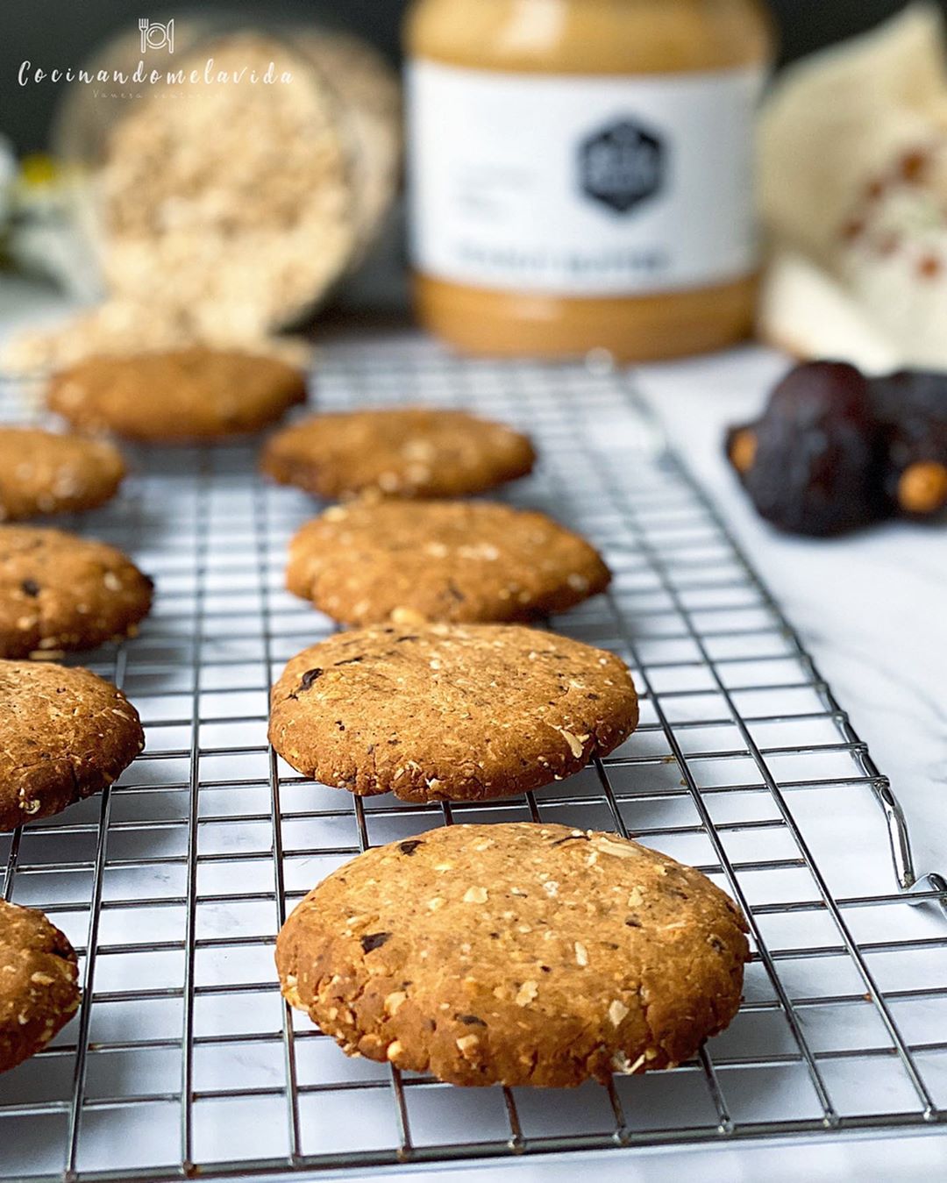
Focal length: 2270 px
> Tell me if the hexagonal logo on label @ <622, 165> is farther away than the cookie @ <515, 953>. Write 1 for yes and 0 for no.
1
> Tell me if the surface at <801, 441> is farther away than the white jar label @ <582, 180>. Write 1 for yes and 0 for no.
0
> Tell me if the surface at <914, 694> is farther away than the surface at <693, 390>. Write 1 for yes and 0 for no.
0
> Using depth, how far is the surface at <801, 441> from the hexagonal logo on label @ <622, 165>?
0.124 m
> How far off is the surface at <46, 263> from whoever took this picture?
0.684 m
